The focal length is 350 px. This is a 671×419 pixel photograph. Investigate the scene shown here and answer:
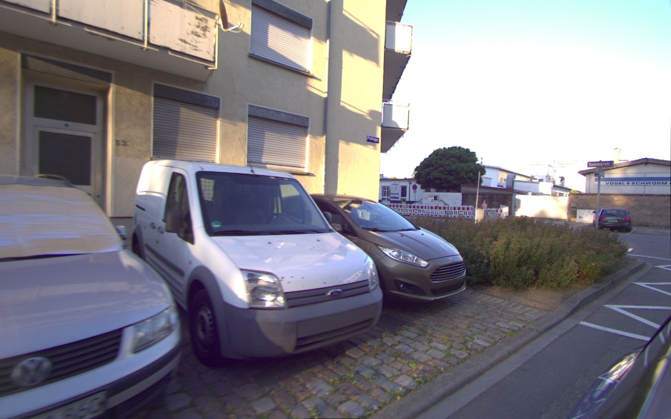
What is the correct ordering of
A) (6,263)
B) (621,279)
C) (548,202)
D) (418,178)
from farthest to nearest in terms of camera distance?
(418,178) → (548,202) → (621,279) → (6,263)

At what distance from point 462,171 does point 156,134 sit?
3210cm

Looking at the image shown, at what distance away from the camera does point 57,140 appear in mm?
7020

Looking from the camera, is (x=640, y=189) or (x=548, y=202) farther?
(x=548, y=202)

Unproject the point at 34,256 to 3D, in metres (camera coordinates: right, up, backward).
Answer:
(-1.99, -0.33, -2.33)

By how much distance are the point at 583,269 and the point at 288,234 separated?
6136 mm

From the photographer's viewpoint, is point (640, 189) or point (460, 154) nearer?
point (640, 189)

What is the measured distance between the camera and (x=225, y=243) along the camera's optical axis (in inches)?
119

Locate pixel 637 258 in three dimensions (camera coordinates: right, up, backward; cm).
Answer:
(852, -143, -963)

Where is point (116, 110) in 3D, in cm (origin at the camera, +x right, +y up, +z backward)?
(-440, 189, -713)

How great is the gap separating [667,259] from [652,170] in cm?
2066

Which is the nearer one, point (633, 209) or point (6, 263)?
point (6, 263)

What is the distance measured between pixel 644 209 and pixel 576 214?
4071 millimetres

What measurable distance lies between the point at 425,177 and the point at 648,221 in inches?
709

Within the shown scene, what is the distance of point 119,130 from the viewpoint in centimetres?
717

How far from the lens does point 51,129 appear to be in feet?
22.7

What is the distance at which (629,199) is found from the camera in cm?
2554

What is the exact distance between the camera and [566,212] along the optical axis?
93.2ft

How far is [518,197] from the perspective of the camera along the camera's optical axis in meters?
30.8

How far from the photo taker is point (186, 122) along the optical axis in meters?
8.14

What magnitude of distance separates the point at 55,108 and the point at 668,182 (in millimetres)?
34082

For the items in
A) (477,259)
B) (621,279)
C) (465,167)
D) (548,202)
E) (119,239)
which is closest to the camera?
(119,239)

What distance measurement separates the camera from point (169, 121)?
789cm
